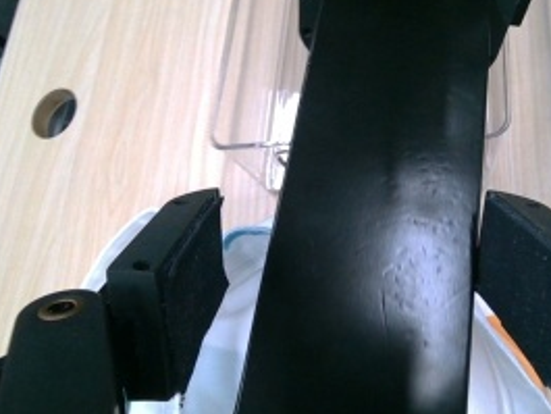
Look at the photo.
please estimate depth for the surface at [9, 308]
No need to be exact.
Relative to the camera, the surface at [9, 308] sits at a depth of 0.38 m.
Determine whether the surface at [256, 11] is positioned farther from the camera than the surface at [358, 21]. True or false?
true
What's the front-to-back distance from the surface at [398, 34] to the surface at [541, 34], relative to the camera? No need to be exact.
Taking the surface at [398, 34] as the reference, the surface at [541, 34] is farther away by 0.16 m.
Estimate the true distance between the surface at [358, 21] and the surface at [369, 254]. No need to be exact.
In the real scene, the surface at [358, 21] and the surface at [369, 254] are separated by 0.06 m, point to point.
What depth would a depth sensor at the camera report for the surface at [235, 148]? No need to be exact.
As far as I can tell, the surface at [235, 148] is 0.25 m from the camera.
Tell me the distance from the viewpoint to the surface at [369, 254]. No need to be exact.
As far as I can tell, the surface at [369, 254] is 0.11 m from the camera.
